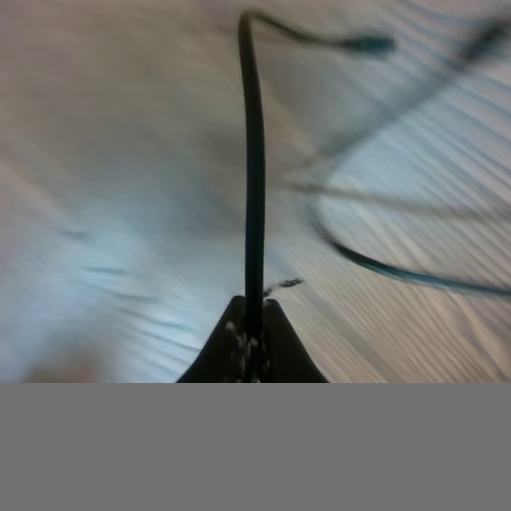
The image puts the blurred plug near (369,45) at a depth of 21.0 cm.
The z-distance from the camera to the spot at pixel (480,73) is 20.8 cm.
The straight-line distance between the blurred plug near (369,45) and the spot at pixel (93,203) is 21.4 cm.
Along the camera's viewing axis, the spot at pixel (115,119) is 23.3 cm out.
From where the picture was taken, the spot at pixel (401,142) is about 22.0 cm away.
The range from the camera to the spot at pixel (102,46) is 22.4 cm.
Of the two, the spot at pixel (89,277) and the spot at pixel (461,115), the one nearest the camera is the spot at pixel (461,115).
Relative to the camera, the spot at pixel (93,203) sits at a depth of 24.8 cm.
